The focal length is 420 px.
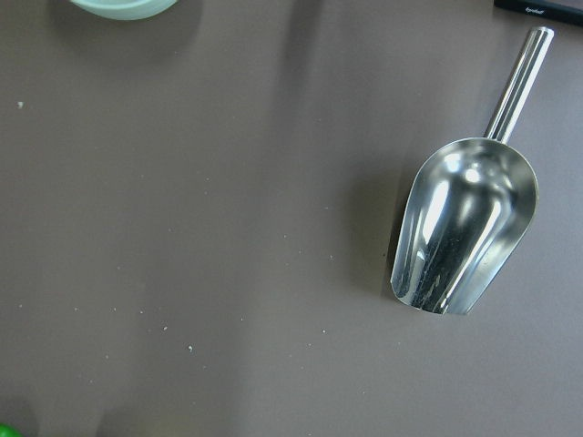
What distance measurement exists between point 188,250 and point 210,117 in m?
0.116

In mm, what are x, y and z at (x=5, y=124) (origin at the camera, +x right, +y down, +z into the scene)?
(-247, -80, 361)

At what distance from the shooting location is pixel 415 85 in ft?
1.210

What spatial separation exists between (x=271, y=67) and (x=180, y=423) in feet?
1.025

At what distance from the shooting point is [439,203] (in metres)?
0.342

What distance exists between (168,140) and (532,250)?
328 millimetres

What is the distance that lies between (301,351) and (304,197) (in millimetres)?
131

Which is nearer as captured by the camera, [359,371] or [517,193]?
[517,193]

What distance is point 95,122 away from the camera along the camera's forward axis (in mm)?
362

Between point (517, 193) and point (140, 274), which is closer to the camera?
point (517, 193)

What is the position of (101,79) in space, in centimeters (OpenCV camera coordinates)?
(-16.6, -11.9, 36.5)

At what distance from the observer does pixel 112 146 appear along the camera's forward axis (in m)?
0.362

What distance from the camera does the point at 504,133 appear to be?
1.052ft

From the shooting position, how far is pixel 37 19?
0.366 metres

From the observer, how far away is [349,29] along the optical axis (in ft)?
1.216

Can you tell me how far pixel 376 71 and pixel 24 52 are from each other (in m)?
0.308

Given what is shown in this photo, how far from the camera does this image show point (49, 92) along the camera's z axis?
363 millimetres

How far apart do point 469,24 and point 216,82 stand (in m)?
0.230

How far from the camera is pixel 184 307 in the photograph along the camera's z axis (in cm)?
35.6

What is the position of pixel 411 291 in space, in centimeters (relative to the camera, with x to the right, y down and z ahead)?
(9.8, 6.2, 35.0)

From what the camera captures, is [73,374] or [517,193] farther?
[73,374]
